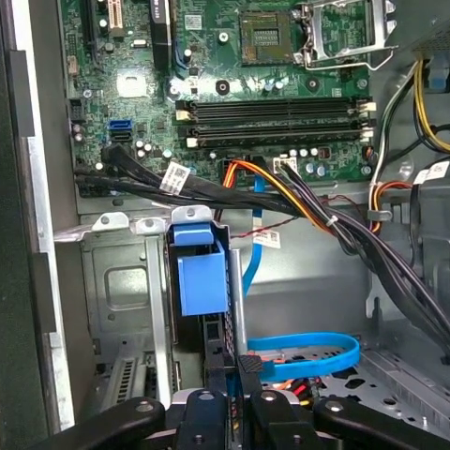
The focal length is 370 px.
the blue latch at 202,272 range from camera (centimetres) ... 16
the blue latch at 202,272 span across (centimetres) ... 2
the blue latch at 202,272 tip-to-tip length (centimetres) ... 4
